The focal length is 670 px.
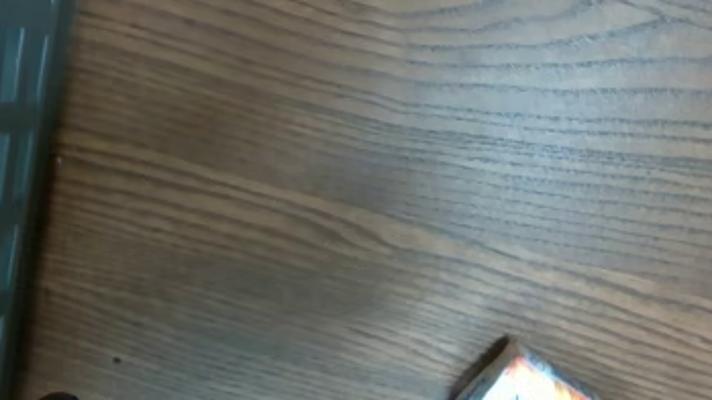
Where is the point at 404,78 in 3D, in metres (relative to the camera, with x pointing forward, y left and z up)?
(0.299, -0.023, 0.055)

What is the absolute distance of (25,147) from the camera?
266mm

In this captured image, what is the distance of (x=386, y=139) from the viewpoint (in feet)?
0.990

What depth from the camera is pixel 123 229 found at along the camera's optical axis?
1.017 ft

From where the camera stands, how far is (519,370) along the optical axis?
0.949 feet

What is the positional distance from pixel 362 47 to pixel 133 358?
0.178 metres

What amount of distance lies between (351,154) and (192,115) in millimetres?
73

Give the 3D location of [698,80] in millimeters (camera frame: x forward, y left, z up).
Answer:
(295, -159, 55)

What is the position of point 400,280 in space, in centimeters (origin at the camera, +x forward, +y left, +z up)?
(30.9, -2.1, -3.8)

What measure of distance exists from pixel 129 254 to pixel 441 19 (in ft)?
0.581

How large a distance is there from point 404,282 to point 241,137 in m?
0.100

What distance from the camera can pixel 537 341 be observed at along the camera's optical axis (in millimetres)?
310

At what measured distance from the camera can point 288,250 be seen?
30.9 centimetres

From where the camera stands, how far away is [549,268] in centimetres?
30.6

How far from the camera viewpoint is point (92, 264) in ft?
1.024

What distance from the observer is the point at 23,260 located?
11.52 inches

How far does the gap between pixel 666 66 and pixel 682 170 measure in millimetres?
49

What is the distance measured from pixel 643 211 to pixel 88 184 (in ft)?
0.838
